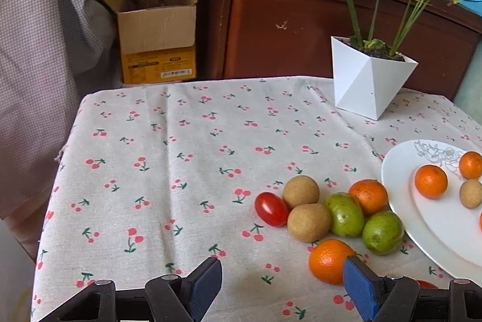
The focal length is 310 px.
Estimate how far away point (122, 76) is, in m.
0.438
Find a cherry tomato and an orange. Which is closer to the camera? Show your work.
Cherry tomato: at (270, 208), depth ≈ 20.6 cm
Orange: at (328, 256), depth ≈ 17.6 cm
Comparison: 17.6 < 20.6
Closer: orange
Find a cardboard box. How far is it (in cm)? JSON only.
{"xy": [156, 37], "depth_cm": 39.9}
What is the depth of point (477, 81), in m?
0.471
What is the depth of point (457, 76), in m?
0.480
